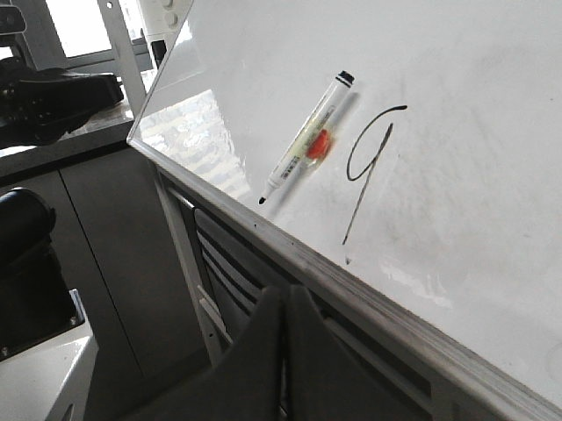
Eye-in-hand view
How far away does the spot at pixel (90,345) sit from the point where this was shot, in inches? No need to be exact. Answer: approximately 19in
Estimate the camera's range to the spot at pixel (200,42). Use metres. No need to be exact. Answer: approximately 0.71m
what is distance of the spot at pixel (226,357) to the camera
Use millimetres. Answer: approximately 78mm
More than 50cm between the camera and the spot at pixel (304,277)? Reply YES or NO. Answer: NO
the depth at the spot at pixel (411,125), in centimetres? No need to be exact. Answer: approximately 32cm
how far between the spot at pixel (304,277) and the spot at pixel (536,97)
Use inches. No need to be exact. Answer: approximately 8in
